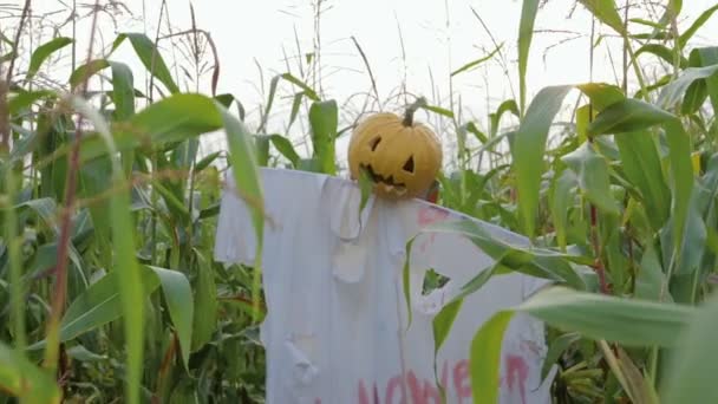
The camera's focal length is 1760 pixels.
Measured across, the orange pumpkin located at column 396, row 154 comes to 0.22 metres.
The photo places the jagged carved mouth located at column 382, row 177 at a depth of 4.25 metres.
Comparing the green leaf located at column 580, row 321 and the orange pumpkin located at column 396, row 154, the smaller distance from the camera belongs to the green leaf.
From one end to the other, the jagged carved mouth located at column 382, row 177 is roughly 0.12 metres.
